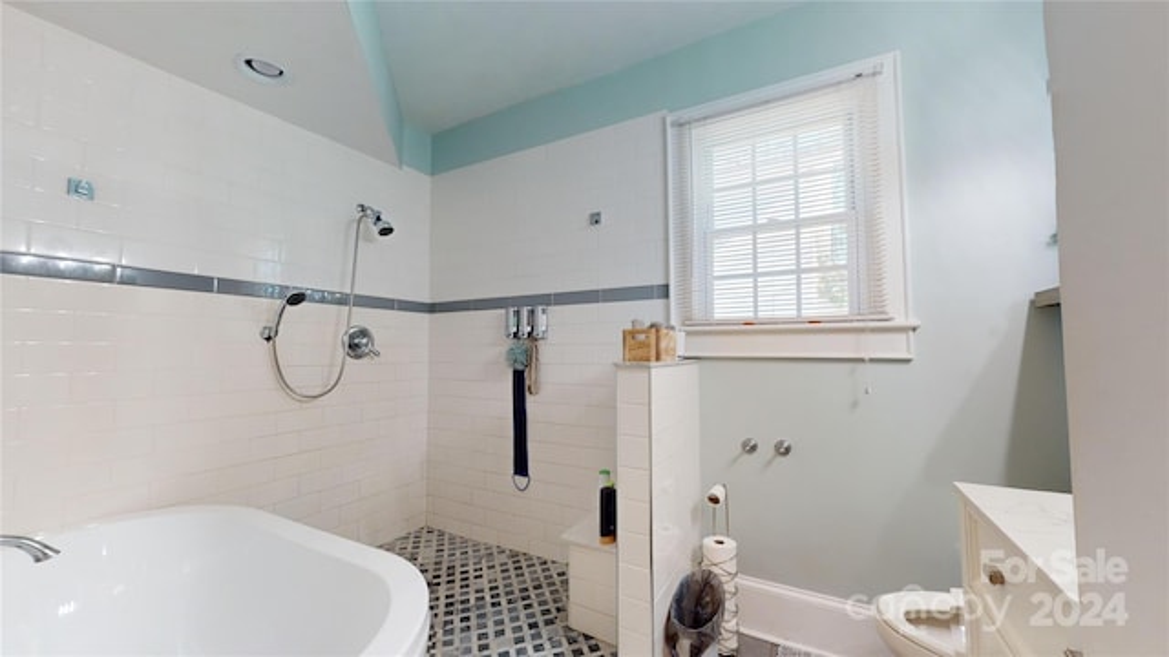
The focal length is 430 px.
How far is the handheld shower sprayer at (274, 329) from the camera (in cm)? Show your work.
Edges: (303, 290), (262, 340)
Actual size ≈ 30.1 cm
Size in pixels = √((303 - 262)² + (340 - 290)²) = 65 px
Depth = focal length · actual size / size in pixels = 430 · 30.1 / 65 = 199.1 cm
